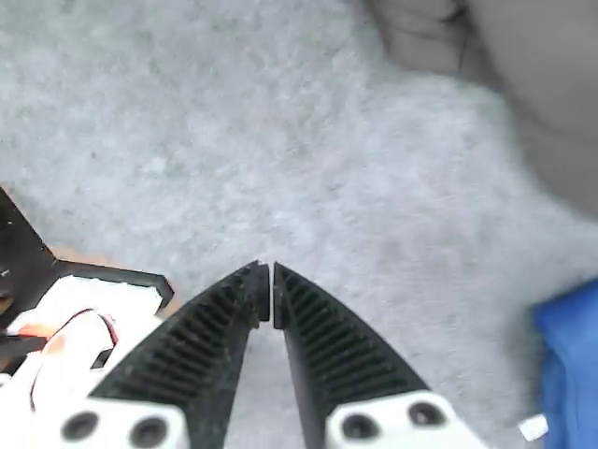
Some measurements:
Q1. Compared to the surface at (x=178, y=33), how much farther from the lens is the surface at (x=450, y=250), in cm? Tell me briefly.
A1. Approximately 4.3cm.

